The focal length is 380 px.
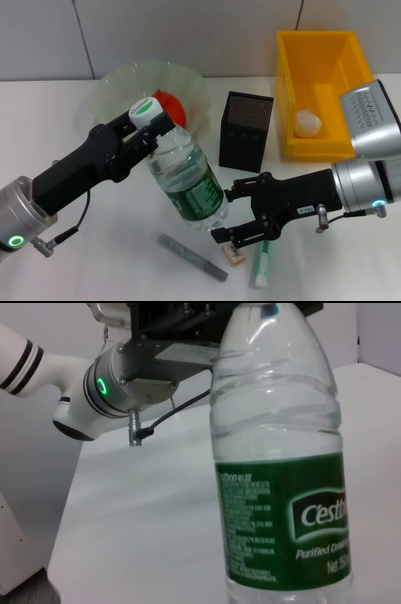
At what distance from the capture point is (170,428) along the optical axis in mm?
706

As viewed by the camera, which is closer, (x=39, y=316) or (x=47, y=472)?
(x=39, y=316)

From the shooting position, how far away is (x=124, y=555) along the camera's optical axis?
16.29 inches

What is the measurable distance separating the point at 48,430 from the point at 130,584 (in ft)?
1.67

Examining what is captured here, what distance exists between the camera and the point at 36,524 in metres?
0.87

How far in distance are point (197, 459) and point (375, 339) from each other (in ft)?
1.43

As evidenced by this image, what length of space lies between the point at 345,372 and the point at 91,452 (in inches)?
20.28

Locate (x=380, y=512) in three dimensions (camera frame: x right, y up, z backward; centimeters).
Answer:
(17.6, -5.8, -38.3)

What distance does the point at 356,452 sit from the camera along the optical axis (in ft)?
1.62

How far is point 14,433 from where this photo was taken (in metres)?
0.77

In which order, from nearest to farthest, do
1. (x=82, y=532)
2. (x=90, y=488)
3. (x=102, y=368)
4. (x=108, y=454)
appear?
(x=102, y=368), (x=82, y=532), (x=90, y=488), (x=108, y=454)

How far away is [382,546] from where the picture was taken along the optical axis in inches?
13.55

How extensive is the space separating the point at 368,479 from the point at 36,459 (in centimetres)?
65.3

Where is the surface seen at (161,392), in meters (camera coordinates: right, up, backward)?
(-0.040, 0.057, -0.348)

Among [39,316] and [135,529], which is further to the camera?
[39,316]

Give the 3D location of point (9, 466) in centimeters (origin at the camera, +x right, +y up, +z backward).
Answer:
(-40.7, -2.5, -80.1)

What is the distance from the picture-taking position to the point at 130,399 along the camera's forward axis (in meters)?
0.34

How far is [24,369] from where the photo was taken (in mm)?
400

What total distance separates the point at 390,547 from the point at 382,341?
0.51 meters

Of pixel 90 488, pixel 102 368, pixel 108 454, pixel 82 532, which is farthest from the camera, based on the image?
pixel 108 454

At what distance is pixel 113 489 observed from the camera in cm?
54.8

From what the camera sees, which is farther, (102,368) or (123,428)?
(123,428)

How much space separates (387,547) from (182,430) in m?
0.42
